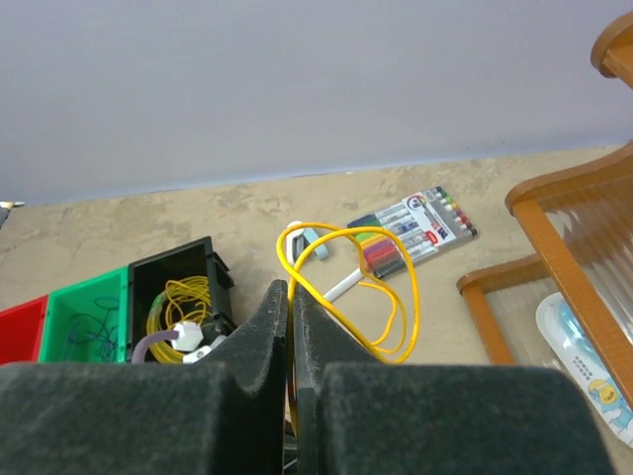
Q: How far is the spot at pixel (152, 186) from the spot at pixel (254, 140) in cm?
A: 24.1
Q: How far is the spot at pixel (440, 48) from the spot at pixel (35, 405) in cm?
A: 56.5
Q: How far is the spot at pixel (20, 33) from the spot at pixel (325, 40) in cm?
A: 39.8
Q: Where along the depth axis is the spot at pixel (152, 186), counting from the camera in cm?
A: 77.4
Q: distance camera the spot at pixel (35, 405)
I need it in cm.
A: 3.1
Q: Guess how far the spot at pixel (440, 48) is from the lens. I need it in cm.
A: 51.7
Q: What distance separates the spot at pixel (325, 40) from the camera in cm?
A: 51.7
Q: The spot at pixel (236, 86) — depth in cm?
A: 58.2
